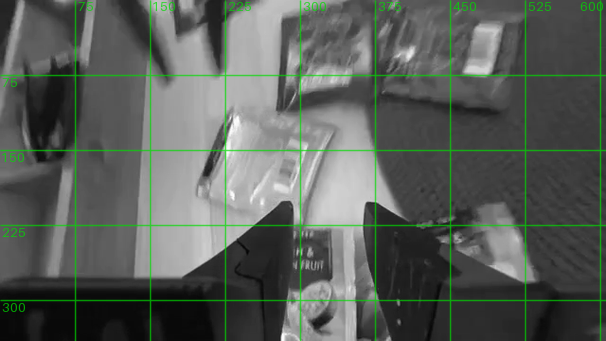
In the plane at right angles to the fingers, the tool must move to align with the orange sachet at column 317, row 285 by 0.3 cm to the left and 5.0 cm down.
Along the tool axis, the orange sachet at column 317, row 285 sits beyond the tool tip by 2.5 cm.
